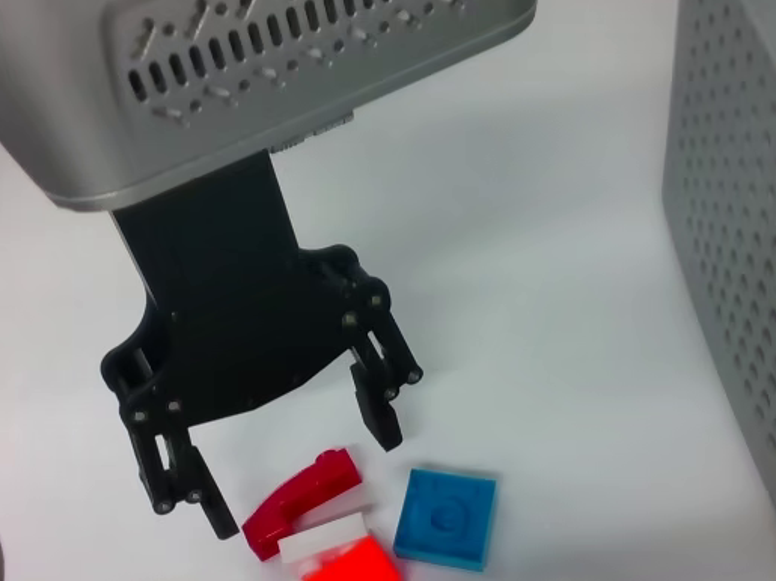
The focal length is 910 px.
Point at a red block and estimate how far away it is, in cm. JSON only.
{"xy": [333, 474], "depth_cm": 33.3}
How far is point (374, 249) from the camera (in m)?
0.40
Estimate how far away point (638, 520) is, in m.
0.32
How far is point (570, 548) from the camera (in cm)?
31.6
